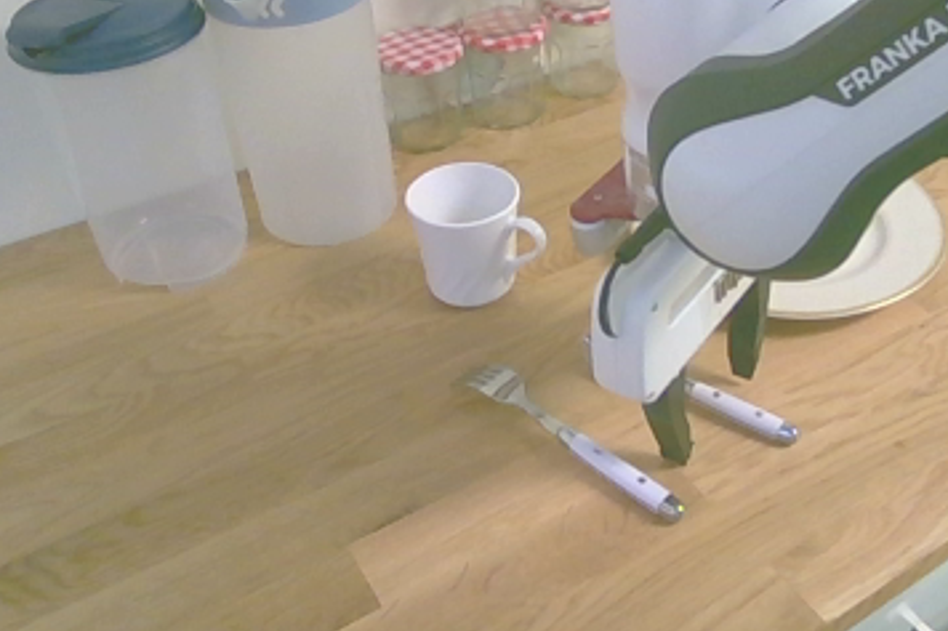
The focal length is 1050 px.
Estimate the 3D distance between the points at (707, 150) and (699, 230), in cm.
3.7
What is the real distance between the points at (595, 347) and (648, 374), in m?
0.032
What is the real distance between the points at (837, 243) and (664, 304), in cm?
15.9
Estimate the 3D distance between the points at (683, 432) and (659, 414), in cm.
1.9
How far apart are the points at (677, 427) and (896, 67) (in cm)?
32.9
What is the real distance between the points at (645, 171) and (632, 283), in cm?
5.9
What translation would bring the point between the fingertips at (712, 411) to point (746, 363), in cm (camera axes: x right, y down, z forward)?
2.5, -3.0, 1.5
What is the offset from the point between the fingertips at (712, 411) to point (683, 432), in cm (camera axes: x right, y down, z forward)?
-2.4, 0.4, -5.9
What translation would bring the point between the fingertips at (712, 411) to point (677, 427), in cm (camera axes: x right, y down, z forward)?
-2.8, 0.0, -6.2
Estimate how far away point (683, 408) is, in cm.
62.8
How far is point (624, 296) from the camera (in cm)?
54.0
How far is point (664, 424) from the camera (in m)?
0.642
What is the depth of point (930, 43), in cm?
34.8
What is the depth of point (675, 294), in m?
0.558
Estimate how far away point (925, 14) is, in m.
0.345
